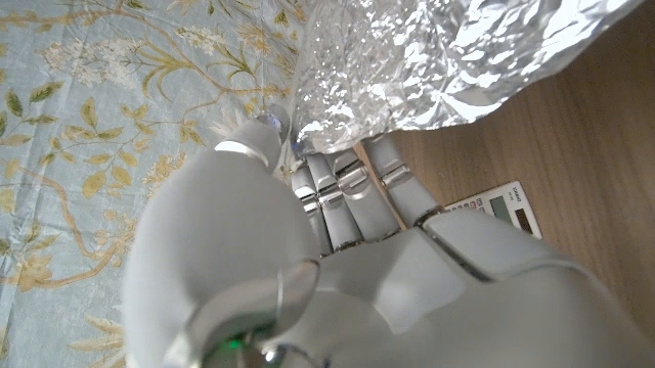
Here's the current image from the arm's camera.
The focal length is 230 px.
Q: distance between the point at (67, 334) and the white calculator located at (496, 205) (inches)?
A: Approximately 21.6 inches.
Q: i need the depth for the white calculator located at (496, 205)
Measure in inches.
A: I'd say 9.7 inches.
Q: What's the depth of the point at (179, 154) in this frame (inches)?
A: Close to 17.0 inches.
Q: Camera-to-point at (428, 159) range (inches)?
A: Roughly 13.0 inches.
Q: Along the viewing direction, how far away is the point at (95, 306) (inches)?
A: I'd estimate 12.5 inches.
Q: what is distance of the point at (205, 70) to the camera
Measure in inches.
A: I'd say 20.4 inches.
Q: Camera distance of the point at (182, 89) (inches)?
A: About 18.7 inches from the camera.
